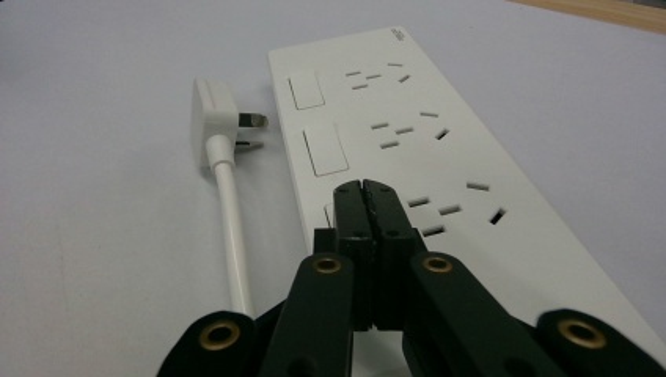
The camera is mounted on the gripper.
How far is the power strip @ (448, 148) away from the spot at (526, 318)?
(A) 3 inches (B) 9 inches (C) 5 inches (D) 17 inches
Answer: A
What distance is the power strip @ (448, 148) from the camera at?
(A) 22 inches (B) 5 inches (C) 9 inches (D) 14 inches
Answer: B
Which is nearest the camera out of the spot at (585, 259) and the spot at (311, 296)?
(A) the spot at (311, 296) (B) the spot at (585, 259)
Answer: A
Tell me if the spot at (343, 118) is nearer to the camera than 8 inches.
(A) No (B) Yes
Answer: B
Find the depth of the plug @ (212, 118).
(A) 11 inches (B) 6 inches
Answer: B
